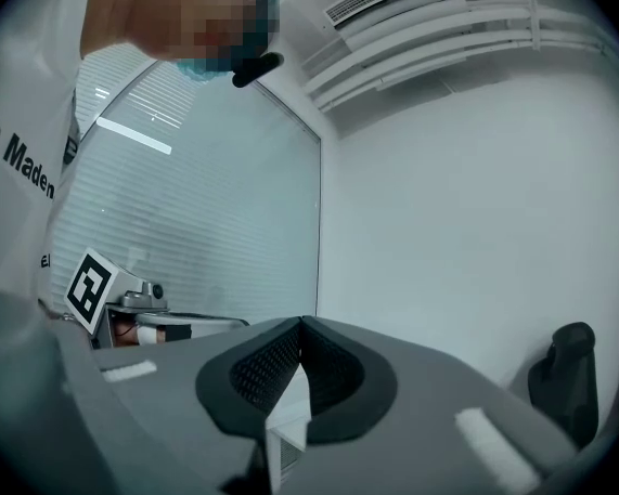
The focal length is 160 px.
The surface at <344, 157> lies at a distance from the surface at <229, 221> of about 45.8 in.
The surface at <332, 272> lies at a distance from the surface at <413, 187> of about 29.6 in.
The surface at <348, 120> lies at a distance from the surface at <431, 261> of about 57.4 in.
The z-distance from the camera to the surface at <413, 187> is 35.9 in.
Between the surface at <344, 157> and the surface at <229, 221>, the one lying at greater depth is the surface at <344, 157>.
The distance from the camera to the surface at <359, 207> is 44.5 in.
